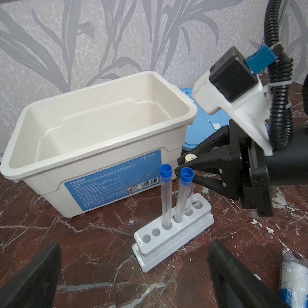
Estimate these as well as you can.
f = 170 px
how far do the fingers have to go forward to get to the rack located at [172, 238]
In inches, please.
5.2in
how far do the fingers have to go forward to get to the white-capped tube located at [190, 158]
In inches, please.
5.5in
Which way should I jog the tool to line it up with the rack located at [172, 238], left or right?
right
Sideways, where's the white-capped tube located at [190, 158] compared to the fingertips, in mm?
76mm to the right
